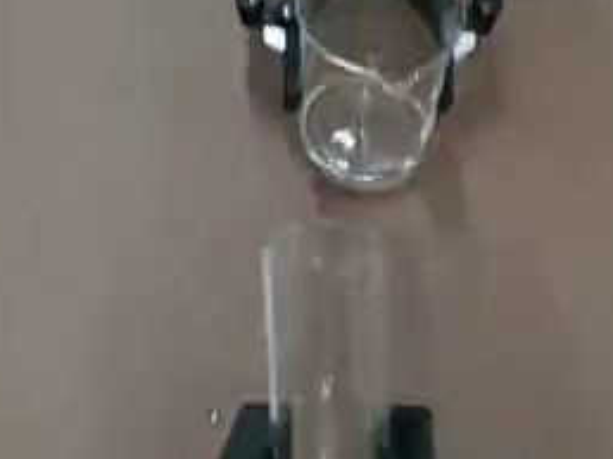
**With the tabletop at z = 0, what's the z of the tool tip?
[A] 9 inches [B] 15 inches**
A

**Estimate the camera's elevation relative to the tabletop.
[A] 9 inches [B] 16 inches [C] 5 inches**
B

